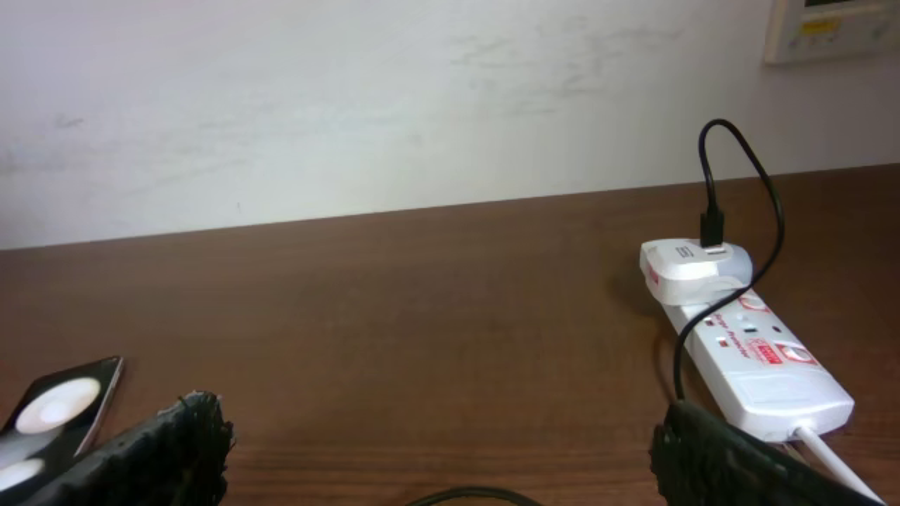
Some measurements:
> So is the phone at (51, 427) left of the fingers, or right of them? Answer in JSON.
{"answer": "left"}
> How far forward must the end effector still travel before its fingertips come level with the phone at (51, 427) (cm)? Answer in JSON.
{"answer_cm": 17.9}
